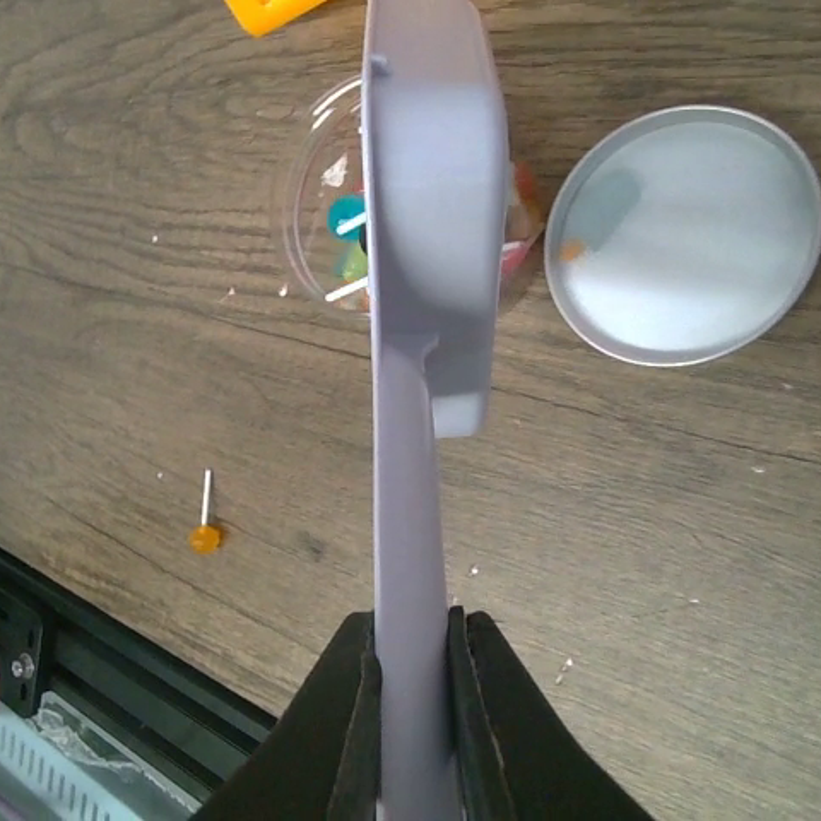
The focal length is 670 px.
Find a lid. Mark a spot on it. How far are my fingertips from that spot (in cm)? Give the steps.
Where the fingertips would meet: at (416, 651), depth: about 9.5 cm
Lid: at (685, 235), depth: about 22.4 cm
Forward = object depth - fingertip depth = 22.4 - 9.5 = 12.9 cm
Right of the fingertips: about 9.3 cm
Down from the fingertips: about -9.3 cm
Straight-line distance = sqrt(forward^2 + right^2 + down^2) = sqrt(12.9^2 + 9.3^2 + (-9.3)^2) = 18.4 cm
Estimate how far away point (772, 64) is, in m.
0.213
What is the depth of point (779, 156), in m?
0.211
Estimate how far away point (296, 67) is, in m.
0.316
